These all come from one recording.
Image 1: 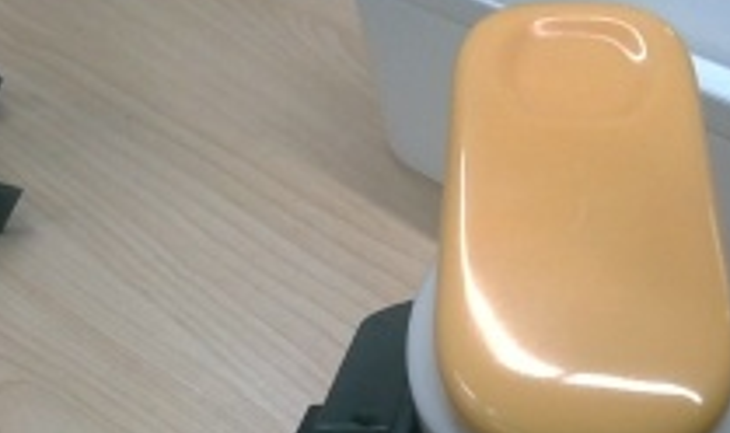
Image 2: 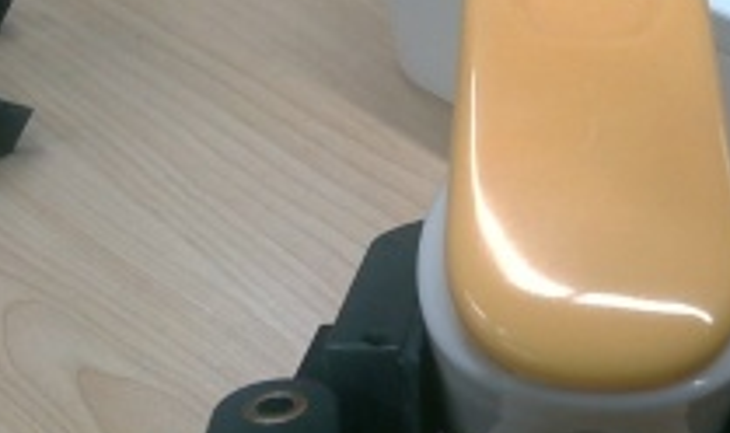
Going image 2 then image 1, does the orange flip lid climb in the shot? No.
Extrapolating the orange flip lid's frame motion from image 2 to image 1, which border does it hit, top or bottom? Bottom.
